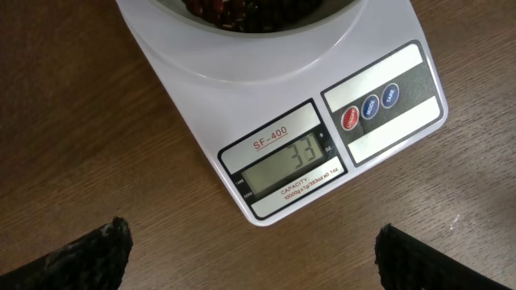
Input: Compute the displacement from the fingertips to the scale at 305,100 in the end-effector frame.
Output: right 1.1 in, up 1.1 in, forward 3.3 in
